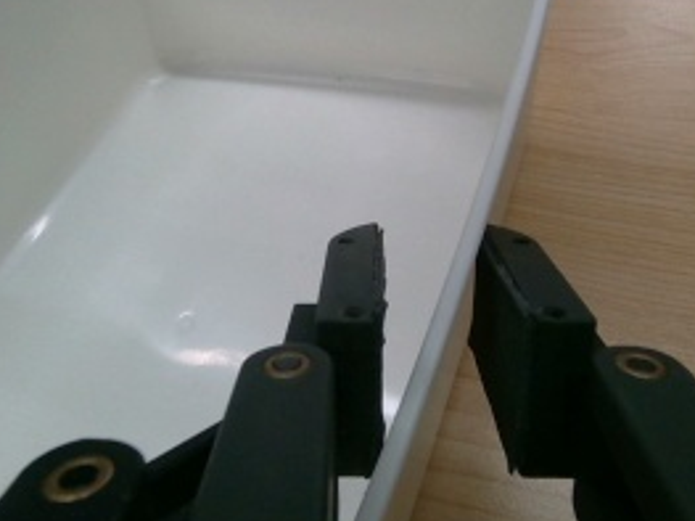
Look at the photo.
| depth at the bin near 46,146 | 24 centimeters |
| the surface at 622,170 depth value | 20 centimeters |
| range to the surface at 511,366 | 8 centimeters |
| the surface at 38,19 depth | 23 centimeters |
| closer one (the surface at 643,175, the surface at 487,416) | The surface at 487,416 |
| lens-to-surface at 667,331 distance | 16 centimeters |
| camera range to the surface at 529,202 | 20 centimeters |
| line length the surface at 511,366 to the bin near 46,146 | 22 centimeters |
